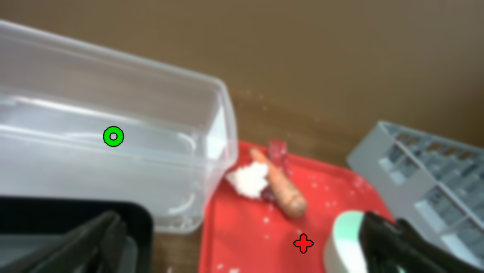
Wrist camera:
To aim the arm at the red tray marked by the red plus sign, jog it 0.077 m right and 0.180 m down.
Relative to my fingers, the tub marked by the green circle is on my left.
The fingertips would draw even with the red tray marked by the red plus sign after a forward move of 0.145 m.
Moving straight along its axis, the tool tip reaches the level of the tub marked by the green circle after 0.236 m.
